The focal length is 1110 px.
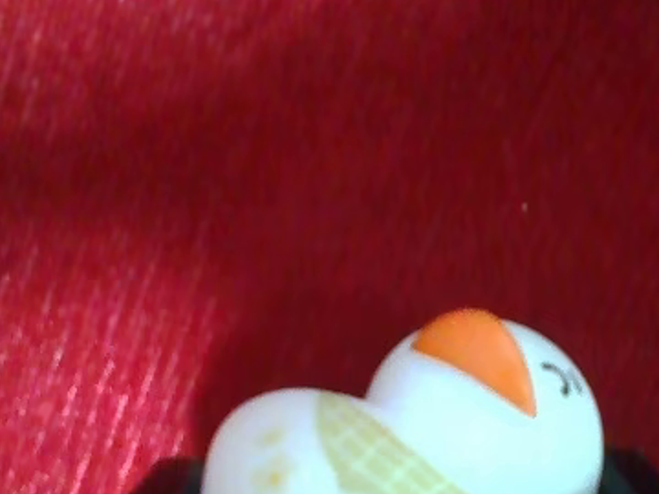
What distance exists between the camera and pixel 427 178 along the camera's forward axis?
11.8 centimetres

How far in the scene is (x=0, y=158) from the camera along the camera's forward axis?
11.6 centimetres

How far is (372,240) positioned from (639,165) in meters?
0.030

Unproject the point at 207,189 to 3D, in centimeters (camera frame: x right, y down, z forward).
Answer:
(-1.3, -0.6, 11.8)

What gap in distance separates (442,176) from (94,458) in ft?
0.174

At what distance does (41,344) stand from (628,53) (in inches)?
2.79

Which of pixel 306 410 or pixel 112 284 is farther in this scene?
pixel 112 284

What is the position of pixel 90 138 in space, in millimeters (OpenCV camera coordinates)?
(-25, -11, 116)

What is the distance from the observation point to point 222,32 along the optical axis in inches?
4.39

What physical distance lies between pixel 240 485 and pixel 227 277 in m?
0.030

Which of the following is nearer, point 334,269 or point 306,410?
point 306,410

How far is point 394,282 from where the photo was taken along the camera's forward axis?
0.404 ft

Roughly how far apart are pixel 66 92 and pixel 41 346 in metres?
0.030

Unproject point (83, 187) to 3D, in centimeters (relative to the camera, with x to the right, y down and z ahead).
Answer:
(-2.6, -0.6, 11.8)

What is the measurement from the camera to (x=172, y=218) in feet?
0.392

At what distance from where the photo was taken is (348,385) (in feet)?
0.420

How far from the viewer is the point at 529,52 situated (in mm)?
113

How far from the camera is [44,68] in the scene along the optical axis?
113 mm

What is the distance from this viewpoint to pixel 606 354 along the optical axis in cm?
12.7

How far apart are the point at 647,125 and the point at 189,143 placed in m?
0.048
